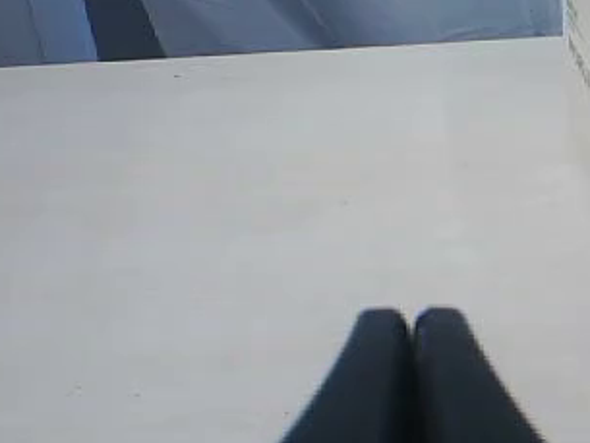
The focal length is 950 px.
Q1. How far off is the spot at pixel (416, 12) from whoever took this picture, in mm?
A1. 857 millimeters

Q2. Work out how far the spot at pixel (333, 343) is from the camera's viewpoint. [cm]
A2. 42.5 centimeters

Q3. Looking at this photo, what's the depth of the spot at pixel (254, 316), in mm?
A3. 447 millimeters

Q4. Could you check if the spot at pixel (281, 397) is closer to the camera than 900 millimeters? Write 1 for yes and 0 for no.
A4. 1

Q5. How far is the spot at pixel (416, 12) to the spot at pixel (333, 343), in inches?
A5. 19.9 inches

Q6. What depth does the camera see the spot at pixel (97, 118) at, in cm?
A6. 64.0 centimeters

